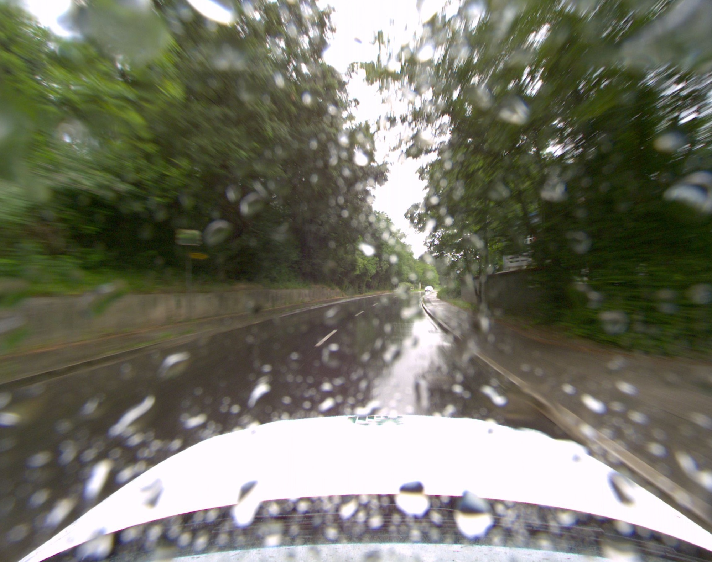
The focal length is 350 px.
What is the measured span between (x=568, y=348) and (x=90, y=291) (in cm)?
1177

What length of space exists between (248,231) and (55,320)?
11386 millimetres

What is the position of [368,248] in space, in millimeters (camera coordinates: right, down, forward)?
(2258, -5515, 58945)

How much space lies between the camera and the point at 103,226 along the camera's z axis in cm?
1028

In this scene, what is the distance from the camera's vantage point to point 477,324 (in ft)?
37.6

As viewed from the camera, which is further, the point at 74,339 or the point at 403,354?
the point at 74,339

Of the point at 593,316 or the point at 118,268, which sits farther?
the point at 118,268

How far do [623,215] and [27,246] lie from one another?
12.9 meters

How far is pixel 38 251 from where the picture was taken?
855cm

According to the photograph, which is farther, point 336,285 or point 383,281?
point 383,281

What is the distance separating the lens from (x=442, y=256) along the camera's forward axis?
721 inches

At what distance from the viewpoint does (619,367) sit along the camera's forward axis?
5658mm

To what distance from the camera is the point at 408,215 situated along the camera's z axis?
13.0 metres

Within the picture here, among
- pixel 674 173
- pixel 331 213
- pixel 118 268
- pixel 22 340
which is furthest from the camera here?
pixel 331 213

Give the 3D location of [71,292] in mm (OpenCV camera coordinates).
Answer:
(-6880, 290, 8675)

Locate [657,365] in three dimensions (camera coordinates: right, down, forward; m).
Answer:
(5.37, 1.48, 5.91)

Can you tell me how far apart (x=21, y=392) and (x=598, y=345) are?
1052cm

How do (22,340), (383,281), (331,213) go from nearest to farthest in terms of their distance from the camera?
1. (22,340)
2. (331,213)
3. (383,281)

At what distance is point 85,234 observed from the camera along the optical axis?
11755 mm

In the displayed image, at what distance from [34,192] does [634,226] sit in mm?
13676

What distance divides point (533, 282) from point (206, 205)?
11396mm

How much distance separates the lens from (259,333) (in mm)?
19917

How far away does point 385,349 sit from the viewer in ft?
27.0
